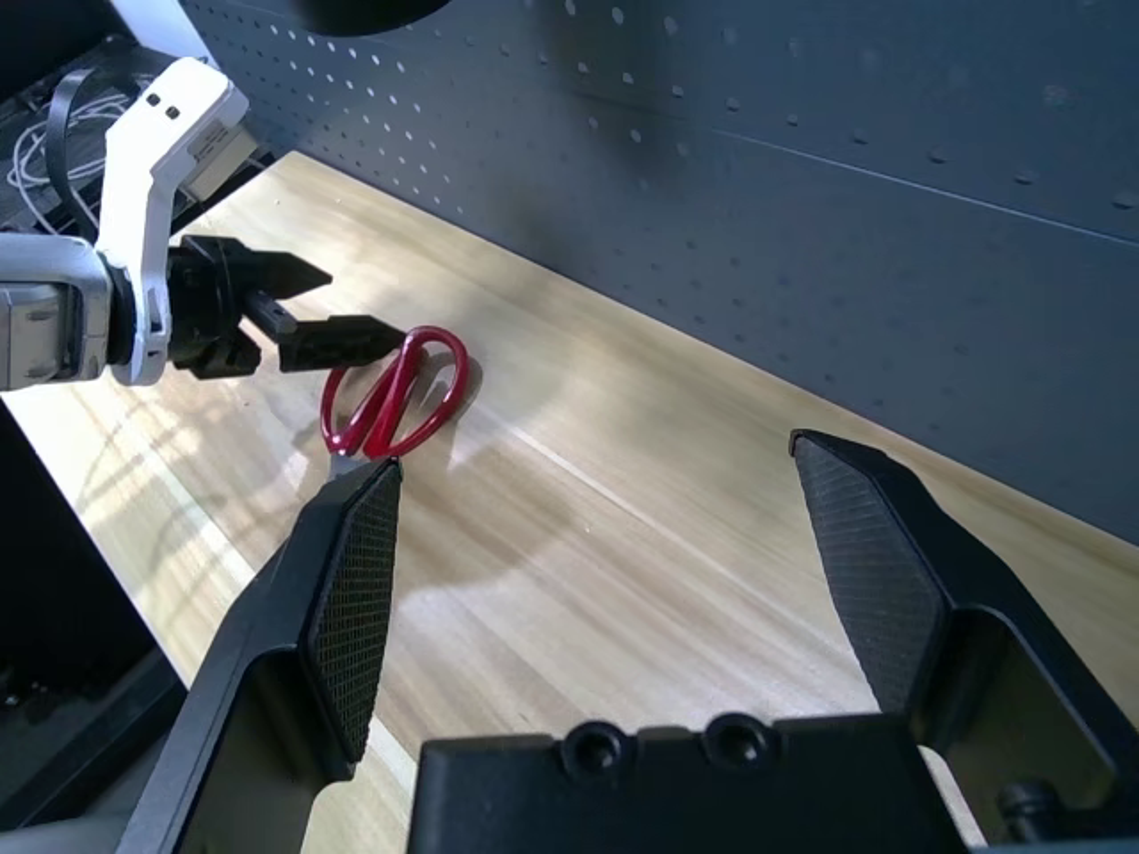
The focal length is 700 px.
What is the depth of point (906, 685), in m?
0.088
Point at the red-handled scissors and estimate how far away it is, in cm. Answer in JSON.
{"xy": [374, 426], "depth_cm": 35.0}
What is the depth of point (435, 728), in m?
0.269
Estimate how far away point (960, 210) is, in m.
0.207
